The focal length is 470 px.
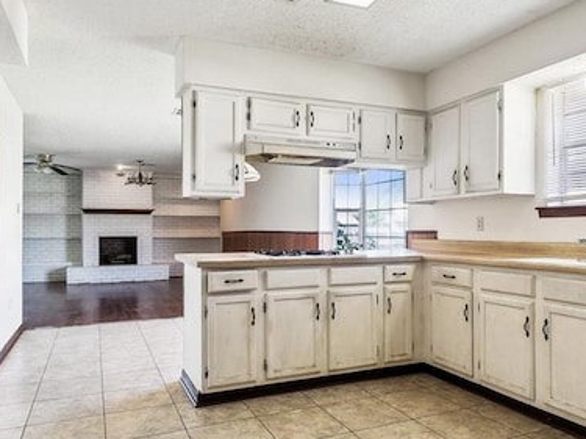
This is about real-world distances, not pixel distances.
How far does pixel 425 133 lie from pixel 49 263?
30.0 feet

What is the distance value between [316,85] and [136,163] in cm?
692

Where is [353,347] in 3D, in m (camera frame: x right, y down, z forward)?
(0.45, 0.94, 3.45)

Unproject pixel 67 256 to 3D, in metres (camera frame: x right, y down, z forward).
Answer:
(-5.02, 0.84, 10.54)

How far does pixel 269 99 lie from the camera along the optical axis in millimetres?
3667

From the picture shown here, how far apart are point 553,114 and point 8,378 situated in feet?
14.9

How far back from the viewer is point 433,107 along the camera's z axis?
418cm

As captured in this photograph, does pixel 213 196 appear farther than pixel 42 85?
No

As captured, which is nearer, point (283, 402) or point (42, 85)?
point (283, 402)

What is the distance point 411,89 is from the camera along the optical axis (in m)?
4.23

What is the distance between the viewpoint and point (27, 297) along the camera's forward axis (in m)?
7.99

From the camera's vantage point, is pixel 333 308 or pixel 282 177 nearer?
pixel 333 308

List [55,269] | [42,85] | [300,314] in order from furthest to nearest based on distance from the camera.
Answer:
[55,269], [42,85], [300,314]

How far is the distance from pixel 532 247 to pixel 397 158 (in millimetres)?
1289

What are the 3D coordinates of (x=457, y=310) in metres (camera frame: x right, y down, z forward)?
(1.16, 0.64, 3.34)

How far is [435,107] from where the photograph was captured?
415 cm

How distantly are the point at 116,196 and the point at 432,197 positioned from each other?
8271mm

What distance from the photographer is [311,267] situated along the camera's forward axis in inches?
130

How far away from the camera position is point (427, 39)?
11.6ft

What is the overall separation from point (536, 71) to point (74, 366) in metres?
4.19

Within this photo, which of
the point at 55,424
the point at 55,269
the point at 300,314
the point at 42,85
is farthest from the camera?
the point at 55,269

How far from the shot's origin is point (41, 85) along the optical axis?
15.1 ft

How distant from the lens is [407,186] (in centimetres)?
444
